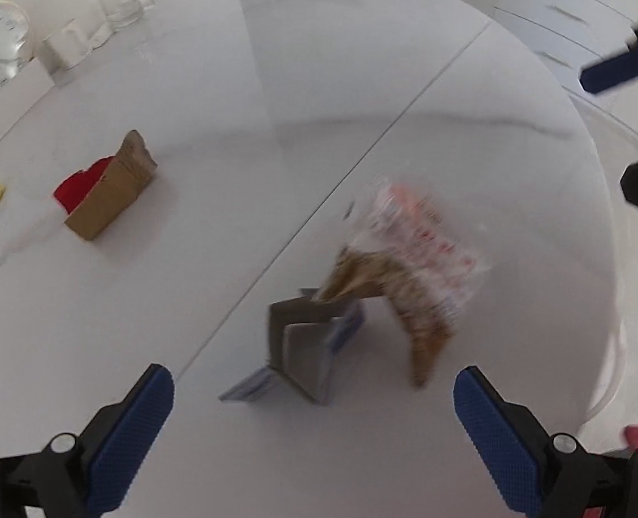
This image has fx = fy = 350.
The point at [213, 506] closer than the point at [50, 146]? True or false?
True.

Does the small folded grey-and-blue carton at pixel [308, 344] fall at a range of less than 9.6 cm from the camera? True or false?
False.

Give me the range from the camera to the point at [199, 42]. A rough figure will do.
Around 44 cm.

Estimate the camera's range to the point at [73, 242]. A rough figure will do.
Around 28 cm.

What's the depth of the point at [424, 468] in this frame? A rough figure will do.
Around 17 cm.

